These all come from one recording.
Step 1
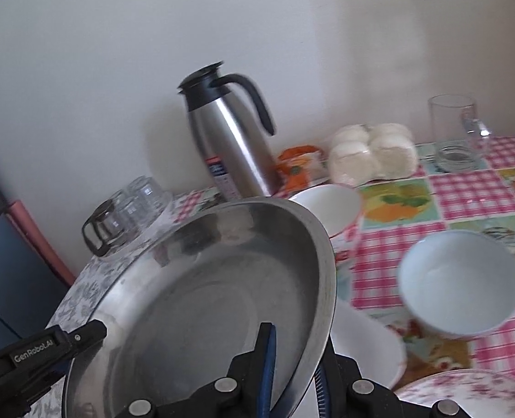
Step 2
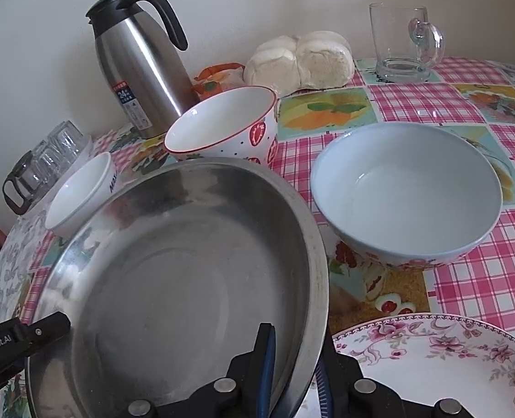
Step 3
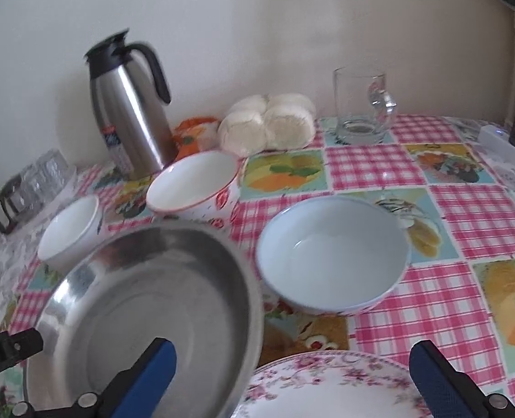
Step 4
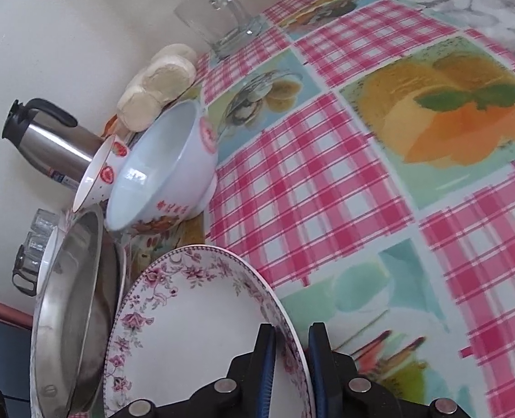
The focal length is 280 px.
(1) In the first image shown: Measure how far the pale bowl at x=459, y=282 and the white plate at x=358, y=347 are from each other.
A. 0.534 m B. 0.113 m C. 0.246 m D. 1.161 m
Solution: B.
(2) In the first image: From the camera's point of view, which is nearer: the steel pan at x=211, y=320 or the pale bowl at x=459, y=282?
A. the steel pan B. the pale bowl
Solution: A.
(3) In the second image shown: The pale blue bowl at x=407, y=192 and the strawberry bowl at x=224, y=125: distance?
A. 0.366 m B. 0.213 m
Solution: B.
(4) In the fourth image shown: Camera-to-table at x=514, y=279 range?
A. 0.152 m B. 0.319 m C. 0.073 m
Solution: C.
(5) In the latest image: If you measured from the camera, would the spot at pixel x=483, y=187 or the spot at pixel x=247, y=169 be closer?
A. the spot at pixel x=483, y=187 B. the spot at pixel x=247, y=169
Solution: A.
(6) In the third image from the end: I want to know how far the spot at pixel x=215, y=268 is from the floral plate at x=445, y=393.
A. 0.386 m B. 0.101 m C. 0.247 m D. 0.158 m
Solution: D.
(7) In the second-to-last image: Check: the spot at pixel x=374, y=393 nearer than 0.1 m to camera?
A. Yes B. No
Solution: B.
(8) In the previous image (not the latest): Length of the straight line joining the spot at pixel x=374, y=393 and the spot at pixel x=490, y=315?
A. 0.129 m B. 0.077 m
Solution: A.
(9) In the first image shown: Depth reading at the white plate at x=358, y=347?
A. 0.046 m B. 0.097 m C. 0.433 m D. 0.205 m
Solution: D.
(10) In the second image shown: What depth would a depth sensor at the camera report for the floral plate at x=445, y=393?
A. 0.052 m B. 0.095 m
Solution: B.
